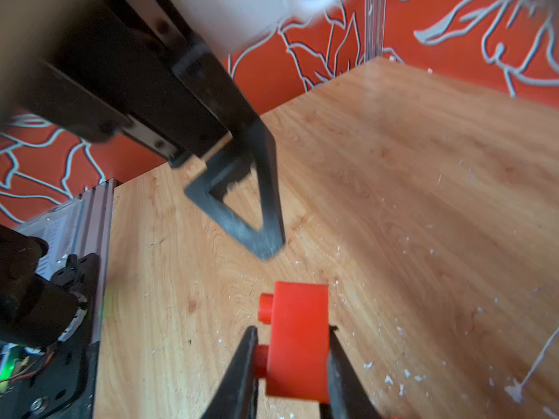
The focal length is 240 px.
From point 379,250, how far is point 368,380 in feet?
0.408

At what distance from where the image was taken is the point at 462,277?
0.235 m

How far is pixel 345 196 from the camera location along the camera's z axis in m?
0.342

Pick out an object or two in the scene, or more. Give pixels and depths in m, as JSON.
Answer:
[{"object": "red brick", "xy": [298, 341], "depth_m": 0.080}]

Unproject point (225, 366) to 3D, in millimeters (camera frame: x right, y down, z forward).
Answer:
(-55, 149, 245)

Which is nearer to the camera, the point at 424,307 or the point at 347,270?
the point at 424,307

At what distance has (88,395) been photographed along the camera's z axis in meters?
0.266

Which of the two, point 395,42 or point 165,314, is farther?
point 395,42

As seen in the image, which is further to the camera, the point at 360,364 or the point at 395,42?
the point at 395,42

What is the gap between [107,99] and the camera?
0.332 ft

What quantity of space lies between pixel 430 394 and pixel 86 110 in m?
0.286

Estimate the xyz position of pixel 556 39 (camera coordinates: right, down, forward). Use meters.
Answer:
(0.416, -0.237, 0.328)

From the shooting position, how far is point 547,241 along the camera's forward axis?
0.235 meters

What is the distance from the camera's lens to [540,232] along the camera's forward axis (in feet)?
0.791

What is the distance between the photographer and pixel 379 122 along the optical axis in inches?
17.01

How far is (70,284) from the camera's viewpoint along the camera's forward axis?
353mm

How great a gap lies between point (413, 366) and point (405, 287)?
67 mm

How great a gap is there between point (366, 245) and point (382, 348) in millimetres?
105
